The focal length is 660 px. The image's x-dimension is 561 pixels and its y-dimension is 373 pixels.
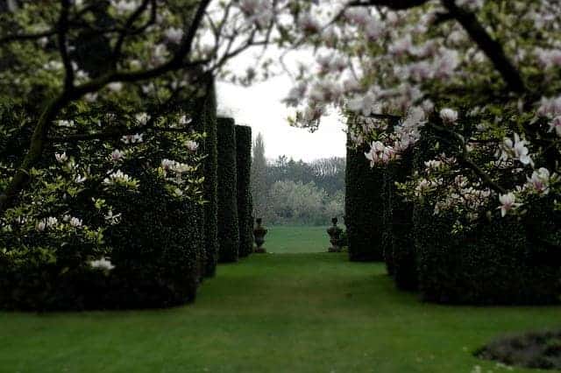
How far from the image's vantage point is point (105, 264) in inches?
282

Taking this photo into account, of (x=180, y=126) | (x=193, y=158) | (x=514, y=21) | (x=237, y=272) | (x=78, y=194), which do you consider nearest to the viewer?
(x=514, y=21)

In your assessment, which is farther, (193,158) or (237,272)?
(237,272)

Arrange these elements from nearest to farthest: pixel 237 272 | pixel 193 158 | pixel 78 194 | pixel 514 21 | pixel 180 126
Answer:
pixel 514 21, pixel 180 126, pixel 78 194, pixel 193 158, pixel 237 272

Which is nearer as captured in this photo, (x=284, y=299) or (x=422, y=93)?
(x=422, y=93)

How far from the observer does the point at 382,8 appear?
4906mm

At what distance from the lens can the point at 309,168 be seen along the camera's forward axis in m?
72.2

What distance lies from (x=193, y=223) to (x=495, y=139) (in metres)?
7.10

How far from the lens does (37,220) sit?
8.02 metres

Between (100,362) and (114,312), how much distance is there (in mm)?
3782

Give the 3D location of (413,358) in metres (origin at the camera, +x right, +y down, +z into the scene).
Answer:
(1.63, 2.12, 8.06)

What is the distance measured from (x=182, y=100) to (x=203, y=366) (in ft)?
12.3

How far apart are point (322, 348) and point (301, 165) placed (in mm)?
63858

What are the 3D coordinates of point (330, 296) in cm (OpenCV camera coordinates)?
(106, 232, 1381)

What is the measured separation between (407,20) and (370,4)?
1.95 ft

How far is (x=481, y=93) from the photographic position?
473 cm

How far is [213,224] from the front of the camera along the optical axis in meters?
17.8

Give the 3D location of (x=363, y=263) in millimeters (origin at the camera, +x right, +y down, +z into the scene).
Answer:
(2713, 2541, 21484)

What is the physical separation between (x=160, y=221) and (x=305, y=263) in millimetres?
9472

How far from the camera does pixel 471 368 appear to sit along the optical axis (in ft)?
24.7

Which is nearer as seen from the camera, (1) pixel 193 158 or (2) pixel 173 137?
(2) pixel 173 137

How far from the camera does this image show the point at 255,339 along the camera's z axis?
9.34 metres

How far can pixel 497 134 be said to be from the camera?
7766mm
